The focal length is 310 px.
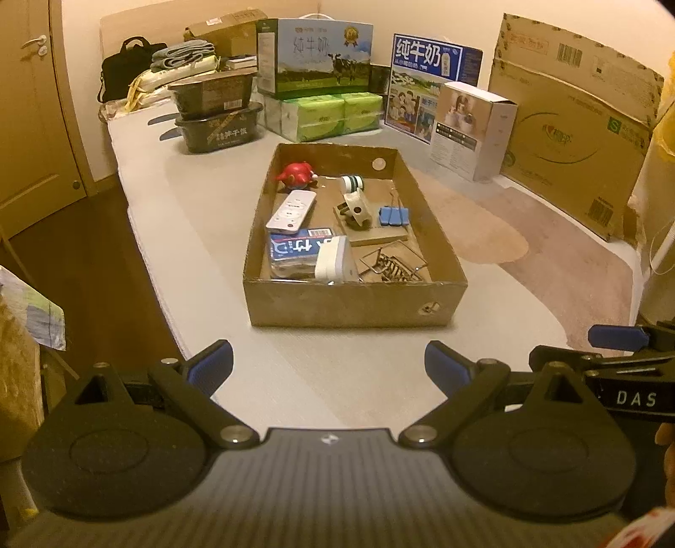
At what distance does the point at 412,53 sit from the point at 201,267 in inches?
27.58

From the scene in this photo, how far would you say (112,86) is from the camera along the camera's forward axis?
3.388ft

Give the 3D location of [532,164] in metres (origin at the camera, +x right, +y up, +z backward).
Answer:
(0.454, 0.232, -0.574)

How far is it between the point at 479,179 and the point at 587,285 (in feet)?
1.074

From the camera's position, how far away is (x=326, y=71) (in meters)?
0.655

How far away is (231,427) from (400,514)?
0.133ft

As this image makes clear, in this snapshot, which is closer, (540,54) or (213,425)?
(213,425)

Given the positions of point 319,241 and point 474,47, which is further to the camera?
point 474,47

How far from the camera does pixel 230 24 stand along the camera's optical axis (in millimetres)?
1134

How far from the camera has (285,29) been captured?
1.738 feet

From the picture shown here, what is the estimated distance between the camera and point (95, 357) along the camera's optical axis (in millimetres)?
764

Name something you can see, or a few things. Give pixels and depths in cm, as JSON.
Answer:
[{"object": "shared cardboard box", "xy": [355, 300], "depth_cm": 28.6}]

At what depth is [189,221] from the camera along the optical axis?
443mm

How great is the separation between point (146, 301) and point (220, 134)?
64.6 cm

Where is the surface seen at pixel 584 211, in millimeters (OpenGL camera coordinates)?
(547, 121, -507)

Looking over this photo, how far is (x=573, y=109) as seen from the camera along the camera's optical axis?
43.1cm

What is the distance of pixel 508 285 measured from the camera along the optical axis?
37.6cm

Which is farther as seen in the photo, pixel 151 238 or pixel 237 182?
pixel 237 182
